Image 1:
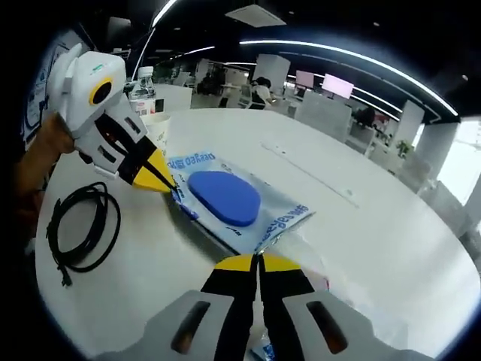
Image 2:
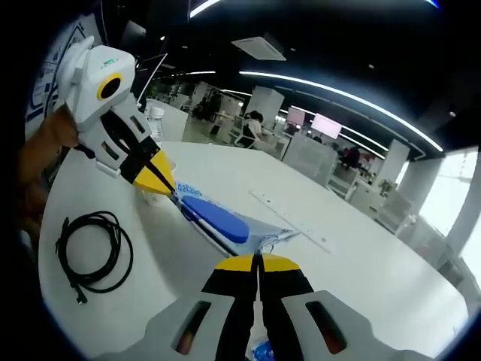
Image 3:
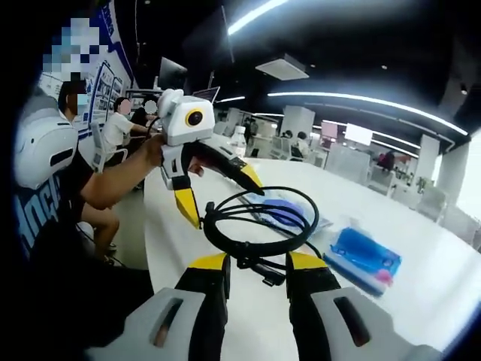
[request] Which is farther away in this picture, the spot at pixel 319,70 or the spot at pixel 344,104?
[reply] spot at pixel 344,104
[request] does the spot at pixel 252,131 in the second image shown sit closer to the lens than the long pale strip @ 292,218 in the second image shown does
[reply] no
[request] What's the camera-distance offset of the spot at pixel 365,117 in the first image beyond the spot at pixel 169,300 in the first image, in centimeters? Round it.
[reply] 194
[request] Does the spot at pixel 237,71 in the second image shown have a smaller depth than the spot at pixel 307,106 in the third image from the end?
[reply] no
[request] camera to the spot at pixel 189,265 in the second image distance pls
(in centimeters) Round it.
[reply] 20
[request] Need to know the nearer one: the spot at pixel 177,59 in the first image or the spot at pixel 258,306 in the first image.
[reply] spot at pixel 258,306 in the first image
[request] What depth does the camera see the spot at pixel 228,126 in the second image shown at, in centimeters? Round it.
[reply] 386
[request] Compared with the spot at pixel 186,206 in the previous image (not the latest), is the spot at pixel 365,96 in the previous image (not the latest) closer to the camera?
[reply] no
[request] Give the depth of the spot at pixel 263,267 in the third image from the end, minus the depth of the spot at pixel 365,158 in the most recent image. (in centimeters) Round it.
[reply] -129
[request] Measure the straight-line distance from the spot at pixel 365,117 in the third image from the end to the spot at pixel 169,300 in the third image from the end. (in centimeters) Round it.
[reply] 299
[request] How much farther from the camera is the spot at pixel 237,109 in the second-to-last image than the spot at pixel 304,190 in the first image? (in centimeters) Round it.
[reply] 417
